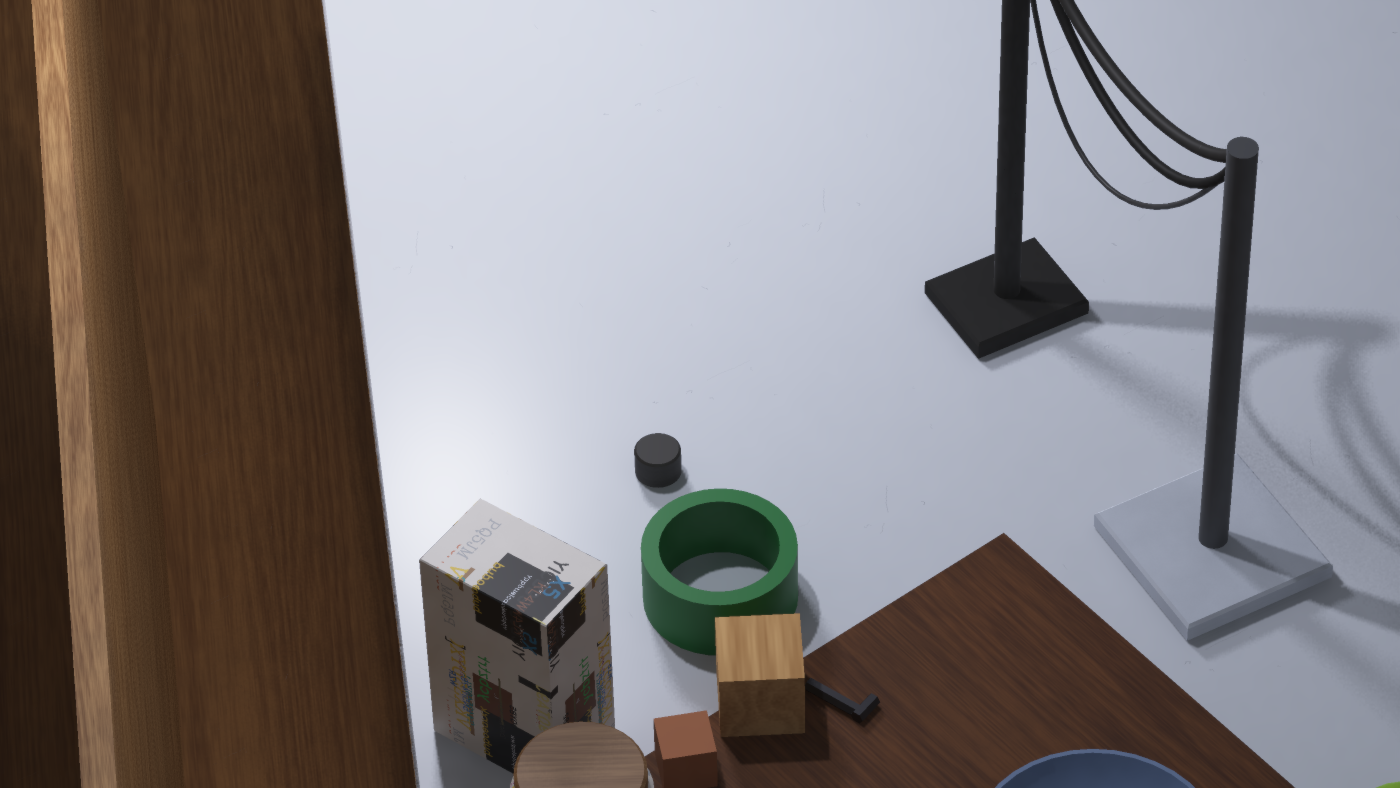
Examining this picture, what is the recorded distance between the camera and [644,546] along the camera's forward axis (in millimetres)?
3301

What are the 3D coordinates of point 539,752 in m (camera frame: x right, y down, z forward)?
(-0.095, 0.211, 3.106)

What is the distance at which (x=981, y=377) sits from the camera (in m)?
3.462

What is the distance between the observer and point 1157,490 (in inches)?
132.66

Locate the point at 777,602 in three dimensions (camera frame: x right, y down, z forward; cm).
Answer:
(4.8, 13.0, 328.8)

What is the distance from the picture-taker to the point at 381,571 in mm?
4447

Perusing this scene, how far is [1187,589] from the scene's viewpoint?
3.311m

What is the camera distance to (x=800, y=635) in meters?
3.241

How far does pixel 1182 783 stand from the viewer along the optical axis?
3179 mm

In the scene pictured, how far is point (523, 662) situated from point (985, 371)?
1.532ft

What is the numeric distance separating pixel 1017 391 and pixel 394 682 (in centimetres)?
104.7

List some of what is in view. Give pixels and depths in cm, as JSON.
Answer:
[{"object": "box", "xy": [513, 634], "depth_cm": 313.5}, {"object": "hex key", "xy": [843, 701], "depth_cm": 326.2}]

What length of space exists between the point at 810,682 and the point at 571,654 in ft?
0.624

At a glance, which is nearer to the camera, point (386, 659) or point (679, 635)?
point (679, 635)

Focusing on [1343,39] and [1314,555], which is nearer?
[1314,555]

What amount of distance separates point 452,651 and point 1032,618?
0.381 metres

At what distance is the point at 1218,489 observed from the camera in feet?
10.807

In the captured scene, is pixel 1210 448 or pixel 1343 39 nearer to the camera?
pixel 1210 448
